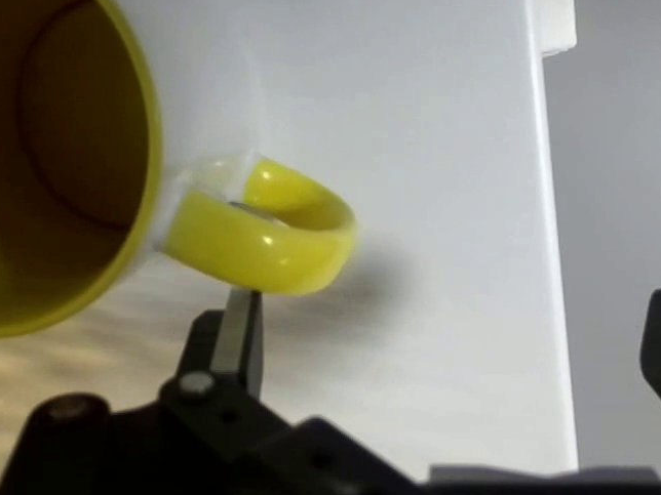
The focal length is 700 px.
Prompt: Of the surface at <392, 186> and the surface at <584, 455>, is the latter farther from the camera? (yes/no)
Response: Yes

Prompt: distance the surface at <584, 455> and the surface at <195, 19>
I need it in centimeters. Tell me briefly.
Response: ~35.9 centimeters

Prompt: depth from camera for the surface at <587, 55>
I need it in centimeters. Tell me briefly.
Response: I'd say 38.4 centimeters.

